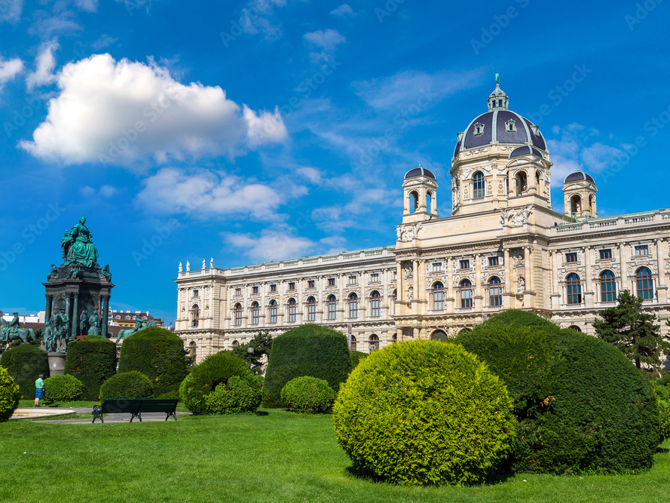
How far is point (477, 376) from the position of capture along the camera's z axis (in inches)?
503

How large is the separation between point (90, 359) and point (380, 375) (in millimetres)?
26130

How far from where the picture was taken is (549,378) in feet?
45.1

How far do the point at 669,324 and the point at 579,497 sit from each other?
45074 mm

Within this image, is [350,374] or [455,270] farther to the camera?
[455,270]

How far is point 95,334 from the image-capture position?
149ft

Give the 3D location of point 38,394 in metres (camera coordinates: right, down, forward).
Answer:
(-14.05, 6.78, 30.35)

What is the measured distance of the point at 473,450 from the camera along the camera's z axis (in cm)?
1227

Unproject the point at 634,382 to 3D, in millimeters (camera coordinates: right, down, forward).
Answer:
(6436, 2820, 13669)

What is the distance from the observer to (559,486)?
1245 cm

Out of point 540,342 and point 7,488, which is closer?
point 7,488

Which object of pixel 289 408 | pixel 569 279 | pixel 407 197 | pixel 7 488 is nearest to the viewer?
pixel 7 488

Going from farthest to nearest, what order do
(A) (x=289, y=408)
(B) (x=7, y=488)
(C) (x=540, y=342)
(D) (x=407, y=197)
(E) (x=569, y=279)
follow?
(D) (x=407, y=197)
(E) (x=569, y=279)
(A) (x=289, y=408)
(C) (x=540, y=342)
(B) (x=7, y=488)

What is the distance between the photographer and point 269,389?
98.5 ft

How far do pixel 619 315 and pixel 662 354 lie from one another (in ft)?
28.5

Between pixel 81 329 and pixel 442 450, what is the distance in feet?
134

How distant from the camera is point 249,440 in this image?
18163mm

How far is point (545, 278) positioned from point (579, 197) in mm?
17835

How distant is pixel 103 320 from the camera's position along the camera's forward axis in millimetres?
48377

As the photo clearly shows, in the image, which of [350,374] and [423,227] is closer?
[350,374]

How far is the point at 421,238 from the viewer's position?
234 feet

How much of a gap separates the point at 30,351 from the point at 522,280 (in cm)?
4514

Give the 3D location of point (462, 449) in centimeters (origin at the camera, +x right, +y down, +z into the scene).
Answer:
(244, 379, 1222)
